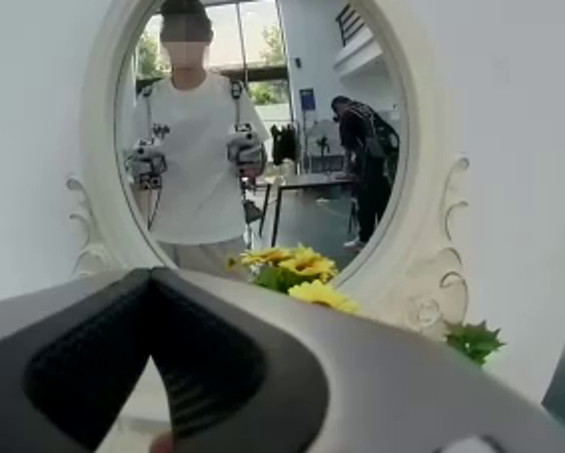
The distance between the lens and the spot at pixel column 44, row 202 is 50.0 centimeters.
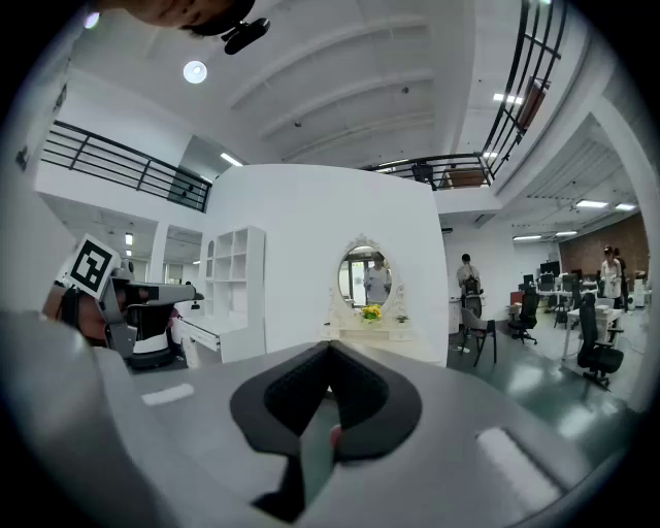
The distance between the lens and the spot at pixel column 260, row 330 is 167.6 centimeters.
